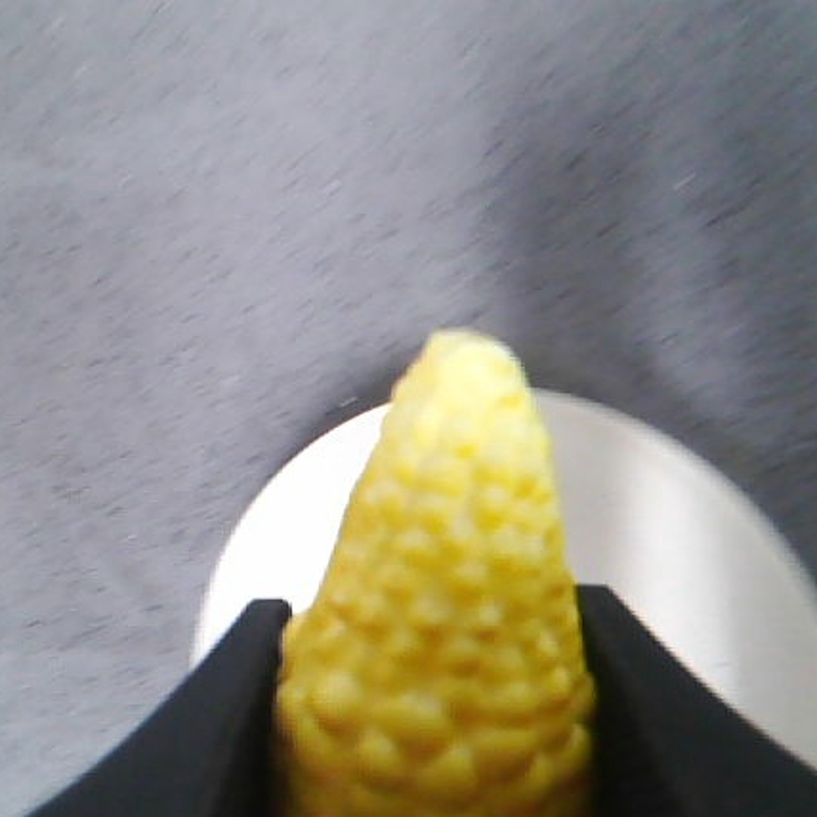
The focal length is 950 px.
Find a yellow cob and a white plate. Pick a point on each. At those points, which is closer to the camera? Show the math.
Yellow cob: at (434, 707), depth ≈ 8.8 cm
White plate: at (663, 529), depth ≈ 25.7 cm
Comparison: 8.8 < 25.7
Closer: yellow cob
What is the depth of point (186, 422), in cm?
33.3
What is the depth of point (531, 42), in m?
0.30
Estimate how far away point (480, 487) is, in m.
0.10
